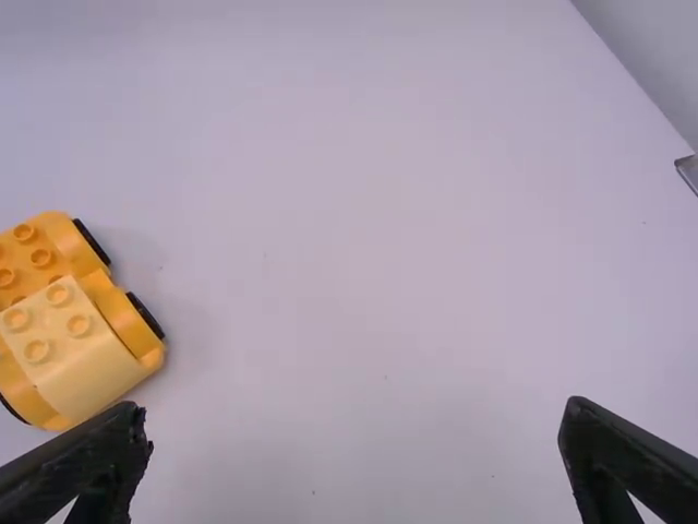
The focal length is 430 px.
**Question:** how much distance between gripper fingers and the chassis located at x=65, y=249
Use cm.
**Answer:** Distance is 16.5 centimeters.

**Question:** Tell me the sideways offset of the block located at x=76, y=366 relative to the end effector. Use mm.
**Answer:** Looks like 107 millimeters left.

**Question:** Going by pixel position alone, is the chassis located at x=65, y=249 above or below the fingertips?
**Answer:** The chassis located at x=65, y=249 appears above the fingertips in the 2D image.

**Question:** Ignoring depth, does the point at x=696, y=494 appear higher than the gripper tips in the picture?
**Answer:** No.

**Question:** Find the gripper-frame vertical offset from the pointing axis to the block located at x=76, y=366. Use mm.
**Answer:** Shift 33 millimeters down.

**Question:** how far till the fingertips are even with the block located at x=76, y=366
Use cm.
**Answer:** Close to 6.0 centimeters.

